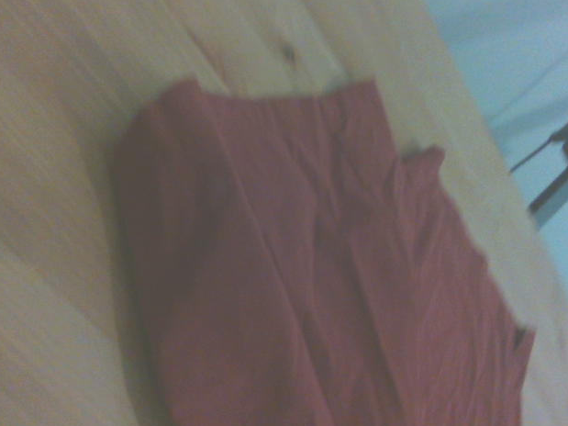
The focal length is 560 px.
As seen in the photo, which lies farther from the camera: the spot at pixel (508, 361) or the spot at pixel (431, 282)?
Answer:
the spot at pixel (508, 361)
Distance of the shorts at (319, 266) relative to the spot at pixel (317, 218)? Use centimeters. Write numbers in words.
Answer:
three centimetres
What's the camera depth reading for the shorts at (319, 266)? Use centimeters. Write numbers in words.
Answer:
thirty-five centimetres
At what distance from the camera does the spot at pixel (495, 360) appear? Use centimeters. Write numbers in words.
Answer:
fifty-three centimetres
Along the optical axis, what's the offset from the spot at pixel (317, 218) to the spot at pixel (469, 238)? Use centimeters. Write numbers in words.
Answer:
nineteen centimetres
Find the real distance, not the image one, between the spot at pixel (448, 298) and the spot at pixel (431, 282). Use centimeters. Write numbers in words.
Answer:
three centimetres
